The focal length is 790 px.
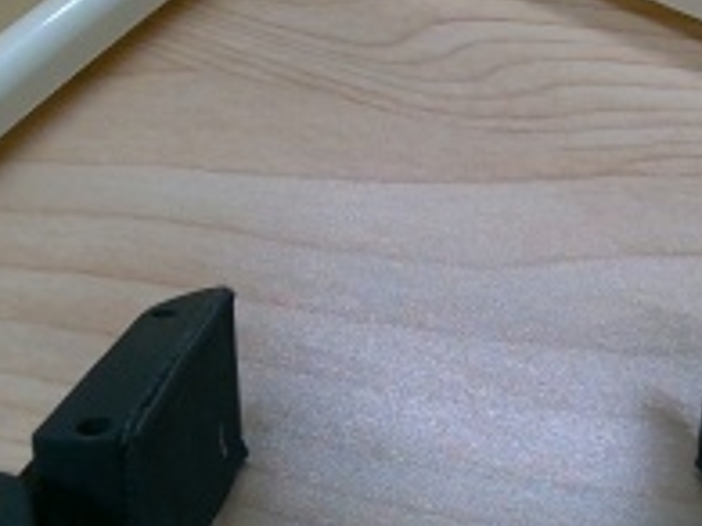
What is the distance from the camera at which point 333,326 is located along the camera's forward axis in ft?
0.378

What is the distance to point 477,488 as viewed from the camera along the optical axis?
0.101 m

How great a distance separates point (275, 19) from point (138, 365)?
0.095 metres

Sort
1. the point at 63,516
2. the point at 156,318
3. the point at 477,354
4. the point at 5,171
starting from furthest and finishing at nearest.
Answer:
the point at 5,171 → the point at 477,354 → the point at 156,318 → the point at 63,516

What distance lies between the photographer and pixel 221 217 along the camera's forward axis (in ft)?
0.416

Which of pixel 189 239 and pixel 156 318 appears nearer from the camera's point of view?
pixel 156 318

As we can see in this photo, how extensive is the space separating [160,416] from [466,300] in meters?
0.058

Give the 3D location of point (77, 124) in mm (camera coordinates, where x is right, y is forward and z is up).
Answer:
(-47, 139, 24)

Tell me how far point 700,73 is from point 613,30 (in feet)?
0.059

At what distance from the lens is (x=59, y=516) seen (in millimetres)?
65

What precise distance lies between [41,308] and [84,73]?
0.160 ft

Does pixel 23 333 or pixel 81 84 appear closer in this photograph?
pixel 23 333

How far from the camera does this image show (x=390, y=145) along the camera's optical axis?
13.3cm

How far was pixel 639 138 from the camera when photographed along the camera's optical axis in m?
0.131

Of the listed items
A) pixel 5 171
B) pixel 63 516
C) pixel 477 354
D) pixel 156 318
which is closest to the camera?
pixel 63 516

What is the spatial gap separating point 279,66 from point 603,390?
8.1cm

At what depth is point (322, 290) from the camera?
0.119 m

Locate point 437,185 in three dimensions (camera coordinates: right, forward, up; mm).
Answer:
(14, 128, 13)

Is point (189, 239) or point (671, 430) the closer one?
point (671, 430)

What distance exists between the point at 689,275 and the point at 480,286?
3.2 cm

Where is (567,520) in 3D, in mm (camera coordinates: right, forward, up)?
(28, 98, -33)

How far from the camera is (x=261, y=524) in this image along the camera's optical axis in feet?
0.328

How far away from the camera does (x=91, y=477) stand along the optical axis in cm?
6.4
